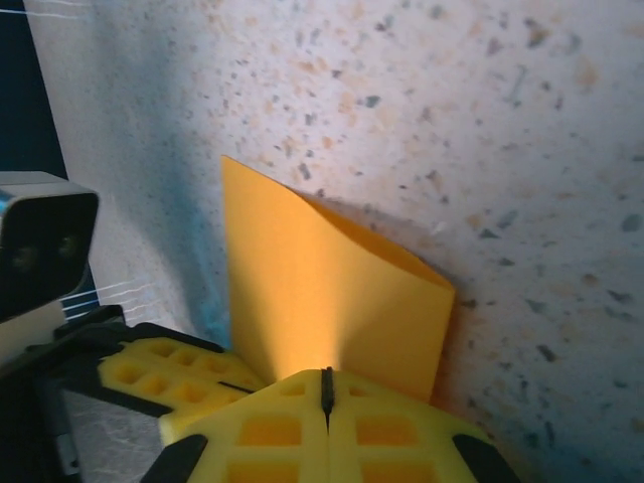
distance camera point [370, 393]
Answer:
7.7 cm
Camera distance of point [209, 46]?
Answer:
12.3 cm
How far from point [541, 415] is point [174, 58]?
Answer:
15.9 cm
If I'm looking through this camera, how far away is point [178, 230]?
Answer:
19.5 cm
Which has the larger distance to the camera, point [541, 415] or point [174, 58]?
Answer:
point [174, 58]
